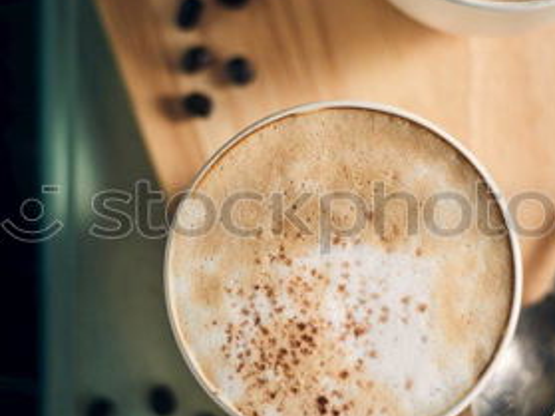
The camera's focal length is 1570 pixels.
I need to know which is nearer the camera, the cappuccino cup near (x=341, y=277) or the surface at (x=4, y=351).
cappuccino cup near (x=341, y=277)
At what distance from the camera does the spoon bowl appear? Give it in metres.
0.459
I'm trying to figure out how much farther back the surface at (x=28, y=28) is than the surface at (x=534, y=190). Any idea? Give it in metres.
0.091
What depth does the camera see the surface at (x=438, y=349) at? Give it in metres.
0.413
